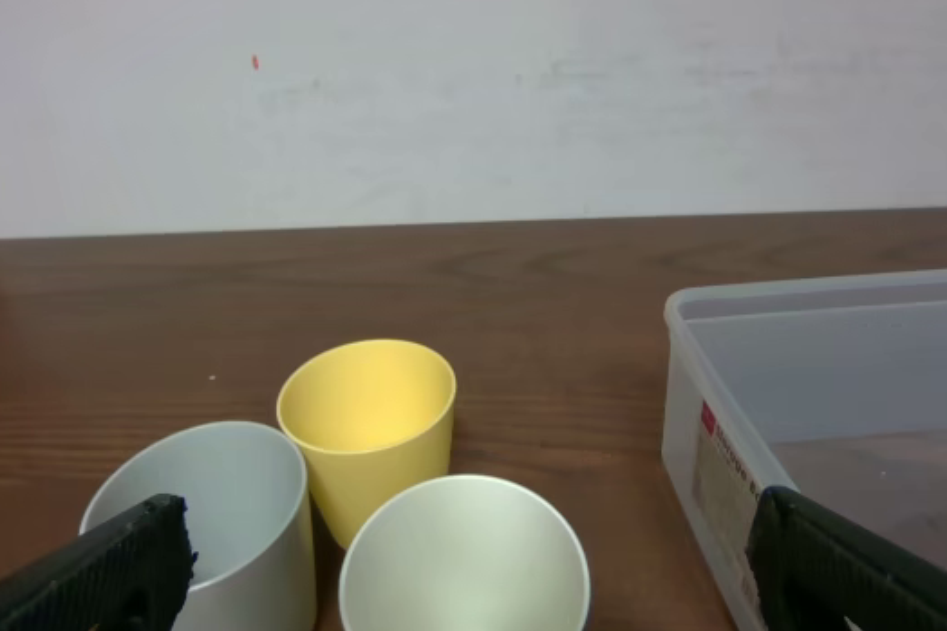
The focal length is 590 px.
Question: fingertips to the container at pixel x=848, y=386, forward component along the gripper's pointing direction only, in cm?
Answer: 18.7 centimeters

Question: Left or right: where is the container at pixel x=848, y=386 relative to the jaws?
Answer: right

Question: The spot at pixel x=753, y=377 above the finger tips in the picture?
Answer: yes

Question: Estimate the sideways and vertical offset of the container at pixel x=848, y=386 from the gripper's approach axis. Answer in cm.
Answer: right 20.5 centimeters, down 9.6 centimeters

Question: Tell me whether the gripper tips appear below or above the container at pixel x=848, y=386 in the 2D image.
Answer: below

